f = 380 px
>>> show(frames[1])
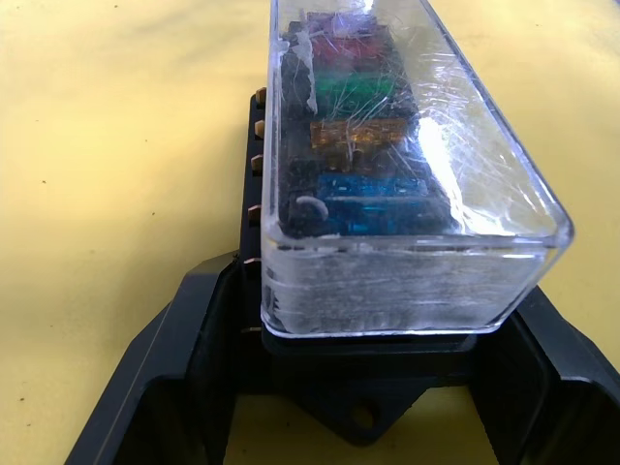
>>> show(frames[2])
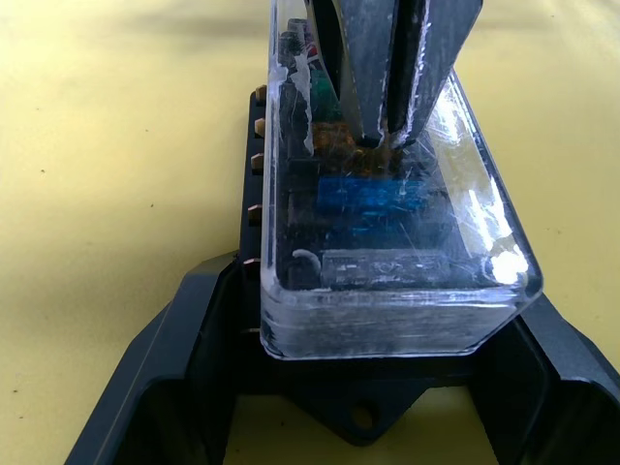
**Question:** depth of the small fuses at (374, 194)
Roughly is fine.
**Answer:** 7 cm

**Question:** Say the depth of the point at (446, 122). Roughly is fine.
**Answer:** 8 cm

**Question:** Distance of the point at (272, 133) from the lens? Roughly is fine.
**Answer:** 7 cm

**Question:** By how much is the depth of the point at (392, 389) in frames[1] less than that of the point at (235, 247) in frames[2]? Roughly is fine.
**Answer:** 3 cm

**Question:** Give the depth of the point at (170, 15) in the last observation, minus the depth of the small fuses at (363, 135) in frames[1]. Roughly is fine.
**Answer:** 10 cm

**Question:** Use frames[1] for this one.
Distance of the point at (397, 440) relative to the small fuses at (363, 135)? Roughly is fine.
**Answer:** 6 cm

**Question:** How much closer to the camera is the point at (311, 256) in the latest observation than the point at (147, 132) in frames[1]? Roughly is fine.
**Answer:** 7 cm

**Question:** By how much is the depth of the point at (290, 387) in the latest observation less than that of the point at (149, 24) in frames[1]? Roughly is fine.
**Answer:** 11 cm

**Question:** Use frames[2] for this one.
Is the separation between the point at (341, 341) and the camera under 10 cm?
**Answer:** Yes

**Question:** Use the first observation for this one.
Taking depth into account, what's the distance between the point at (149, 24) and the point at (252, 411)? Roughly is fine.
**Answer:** 18 cm

